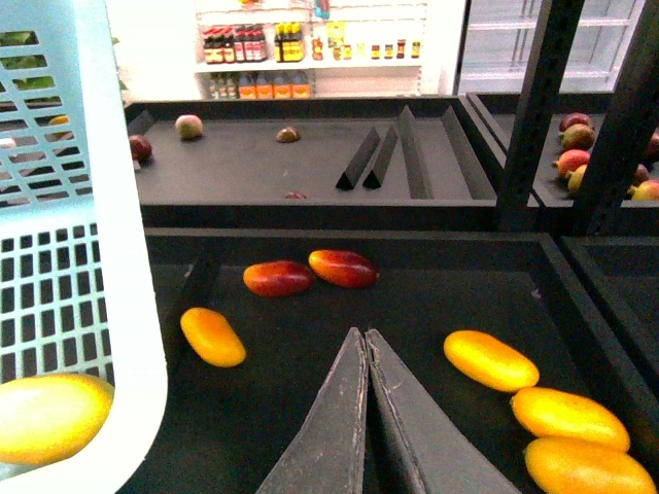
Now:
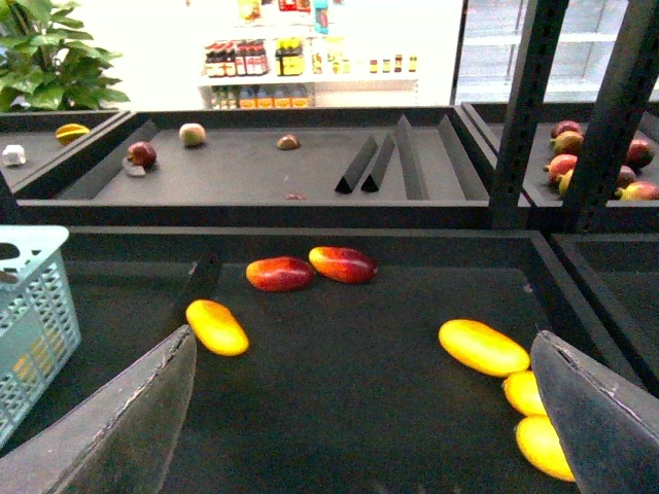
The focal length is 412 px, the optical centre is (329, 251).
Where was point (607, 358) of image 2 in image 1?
[618, 372]
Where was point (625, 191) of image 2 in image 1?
[638, 190]
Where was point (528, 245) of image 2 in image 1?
[537, 249]
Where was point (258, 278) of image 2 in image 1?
[256, 283]
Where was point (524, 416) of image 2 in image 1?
[534, 437]
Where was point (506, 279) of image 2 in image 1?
[513, 284]
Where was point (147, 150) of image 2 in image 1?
[142, 144]
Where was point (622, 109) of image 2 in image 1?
[641, 107]
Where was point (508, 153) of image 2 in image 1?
[518, 153]
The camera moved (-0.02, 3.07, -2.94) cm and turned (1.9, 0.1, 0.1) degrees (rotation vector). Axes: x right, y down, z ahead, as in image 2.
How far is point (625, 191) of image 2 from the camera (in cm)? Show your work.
Same point in image 1: (638, 190)
Lens distortion: small
Corrected for the turn = (638, 190) rotated by (-1.9, -0.1, -0.1) degrees = (635, 203)
Shift in y = 203 - 191 = 12 px
Pixels from centre = 203 - 251 = -48 px
Depth = (focal length · move down - pixels from centre · move ahead) / shift = (412 · 3.07 - (-48) · (-2.94)) / 12 = (1264.84 - 141.12) / 12 = 1123.72 / 12 = 93.6 cm
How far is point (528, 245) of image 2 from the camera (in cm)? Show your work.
Same point in image 1: (537, 249)
Lens distortion: small
Corrected for the turn = (537, 249) rotated by (-1.9, -0.1, -0.1) degrees = (536, 262)
Shift in y = 262 - 245 = 17 px
Pixels from centre = 262 - 251 = 11 px
Depth = (focal length · move down - pixels from centre · move ahead) / shift = (412 · 3.07 - 11 · (-2.94)) / 17 = (1264.84 - (-32.34)) / 17 = 1297.18 / 17 = 76.3 cm
